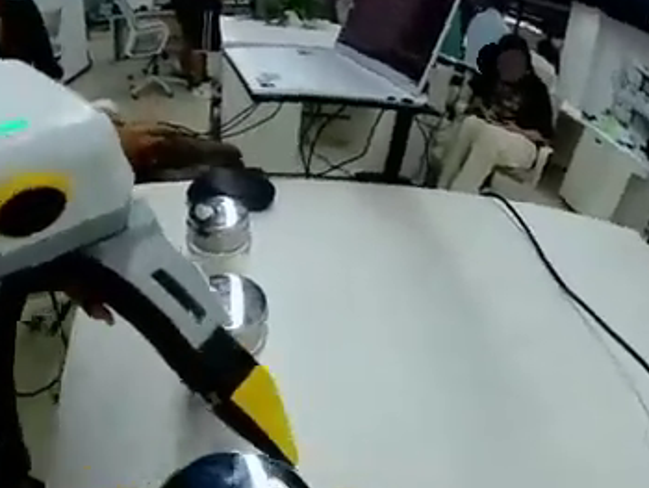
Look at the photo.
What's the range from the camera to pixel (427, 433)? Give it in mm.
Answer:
The camera is 256 mm from pixel (427, 433).
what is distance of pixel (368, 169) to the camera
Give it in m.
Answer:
Roughly 2.074 m.
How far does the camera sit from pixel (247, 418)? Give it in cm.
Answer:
14.0 cm, roughly.
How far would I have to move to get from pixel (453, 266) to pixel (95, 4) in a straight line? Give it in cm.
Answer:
About 567.1 cm, straight-line.
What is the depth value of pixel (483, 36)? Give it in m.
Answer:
I'd say 3.177 m.
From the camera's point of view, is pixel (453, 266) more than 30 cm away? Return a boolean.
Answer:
True
